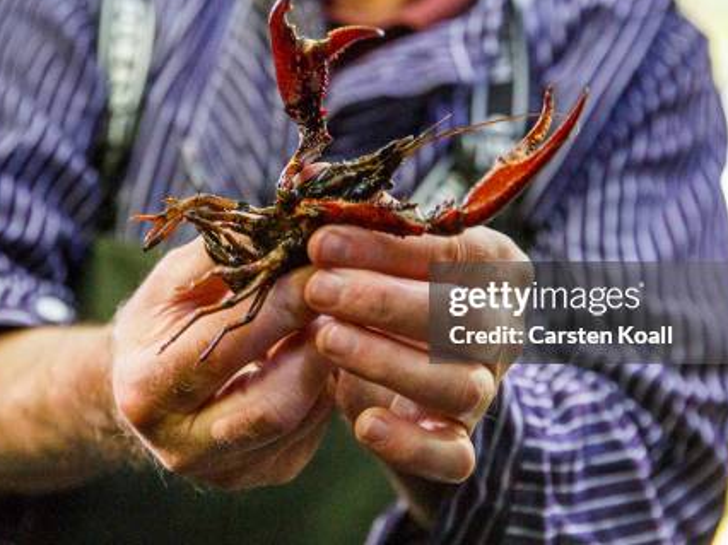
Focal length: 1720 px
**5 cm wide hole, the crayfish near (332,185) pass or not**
No.

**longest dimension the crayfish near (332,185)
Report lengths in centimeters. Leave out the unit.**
17.0

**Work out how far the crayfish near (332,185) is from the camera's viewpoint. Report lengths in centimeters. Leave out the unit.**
62.7

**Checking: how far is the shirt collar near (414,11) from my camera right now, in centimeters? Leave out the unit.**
93.3

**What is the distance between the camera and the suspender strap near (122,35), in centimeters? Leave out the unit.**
89.6

